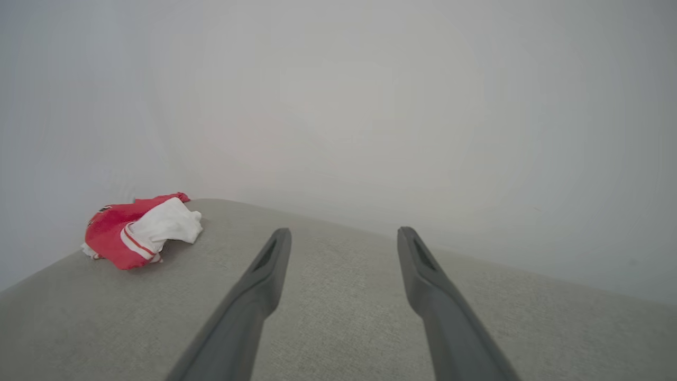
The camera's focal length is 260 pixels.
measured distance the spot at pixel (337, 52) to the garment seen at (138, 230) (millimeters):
429
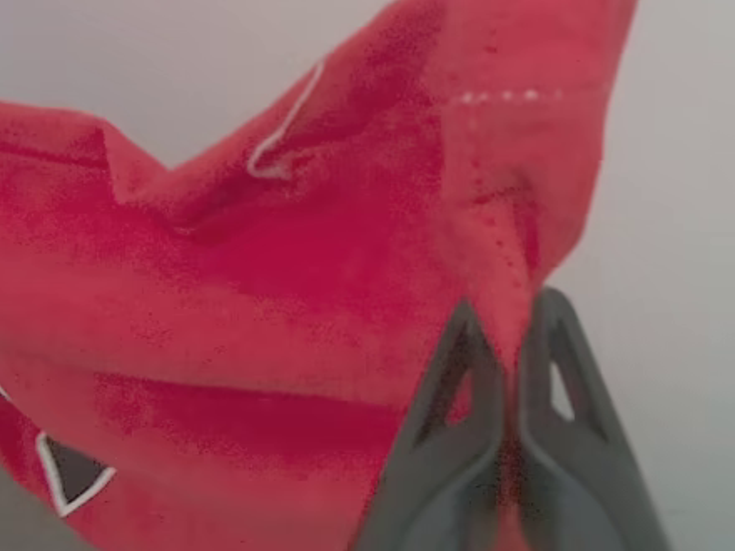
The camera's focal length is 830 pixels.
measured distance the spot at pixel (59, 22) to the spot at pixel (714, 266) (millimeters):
263
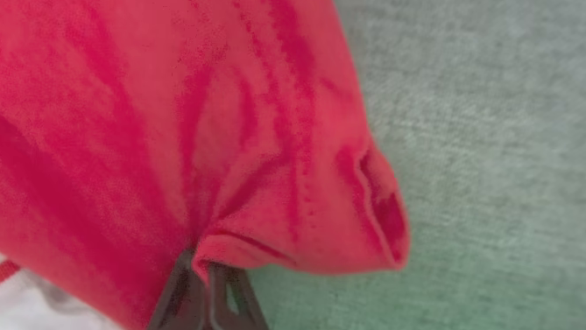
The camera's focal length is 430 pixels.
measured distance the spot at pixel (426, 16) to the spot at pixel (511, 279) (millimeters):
53
